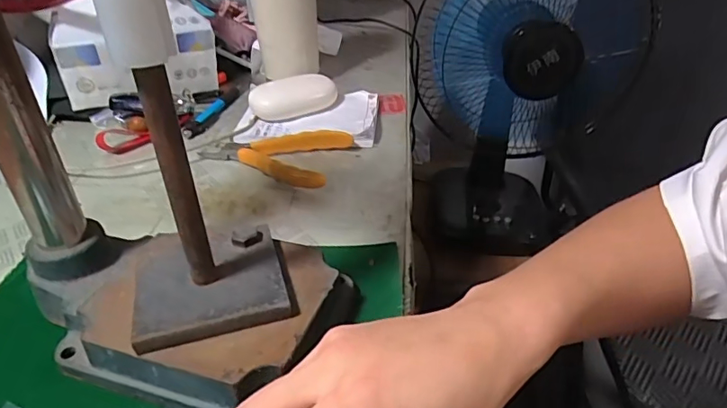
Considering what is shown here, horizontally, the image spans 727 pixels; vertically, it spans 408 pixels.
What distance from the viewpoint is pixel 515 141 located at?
77.4 cm

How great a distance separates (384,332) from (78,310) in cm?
18.0

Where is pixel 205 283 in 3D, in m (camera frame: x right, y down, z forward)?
(-0.088, 0.045, 0.292)

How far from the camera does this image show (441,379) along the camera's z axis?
215 mm

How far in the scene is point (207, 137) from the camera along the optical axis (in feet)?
1.74

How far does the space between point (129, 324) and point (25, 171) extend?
10.5 centimetres

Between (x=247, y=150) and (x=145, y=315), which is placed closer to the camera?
(x=145, y=315)

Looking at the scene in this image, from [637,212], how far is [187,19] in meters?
0.47

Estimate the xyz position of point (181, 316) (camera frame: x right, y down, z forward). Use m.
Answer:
(-0.095, 0.059, 0.272)

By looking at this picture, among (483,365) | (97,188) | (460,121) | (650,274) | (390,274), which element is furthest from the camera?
(460,121)

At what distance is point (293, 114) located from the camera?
55.9 cm

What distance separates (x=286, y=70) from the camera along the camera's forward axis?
617mm

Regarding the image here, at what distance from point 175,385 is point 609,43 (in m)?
0.67

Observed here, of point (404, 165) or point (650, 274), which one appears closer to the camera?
point (650, 274)

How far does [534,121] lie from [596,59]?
11.5cm

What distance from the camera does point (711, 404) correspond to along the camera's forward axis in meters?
0.69

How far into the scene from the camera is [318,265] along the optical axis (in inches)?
12.43

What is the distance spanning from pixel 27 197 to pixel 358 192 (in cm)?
24.3

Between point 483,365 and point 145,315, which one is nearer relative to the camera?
point 483,365

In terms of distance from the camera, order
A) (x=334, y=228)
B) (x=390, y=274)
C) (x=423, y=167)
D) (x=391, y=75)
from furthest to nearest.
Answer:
(x=423, y=167) > (x=391, y=75) > (x=334, y=228) > (x=390, y=274)

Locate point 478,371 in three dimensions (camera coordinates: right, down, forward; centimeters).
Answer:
(4.9, 7.1, 22.2)

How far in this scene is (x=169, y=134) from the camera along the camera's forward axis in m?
0.24

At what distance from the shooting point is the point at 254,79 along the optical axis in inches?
26.82
